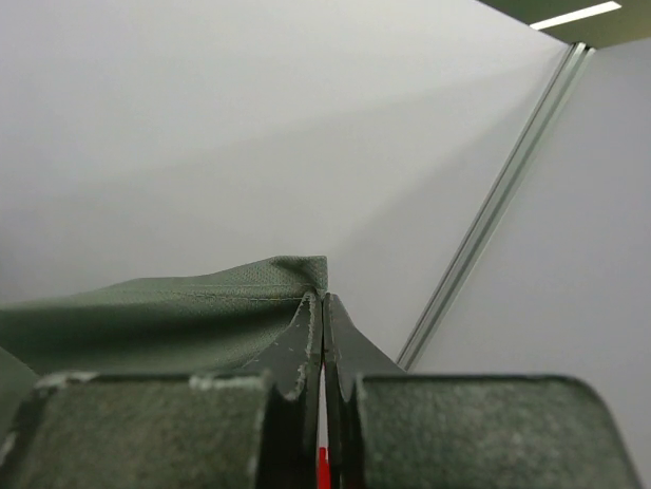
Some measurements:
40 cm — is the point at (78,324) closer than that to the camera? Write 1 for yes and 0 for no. 1
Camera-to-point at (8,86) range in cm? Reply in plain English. The camera is 63.0 cm from the point at (8,86).
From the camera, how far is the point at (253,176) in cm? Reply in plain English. About 69.5 cm.
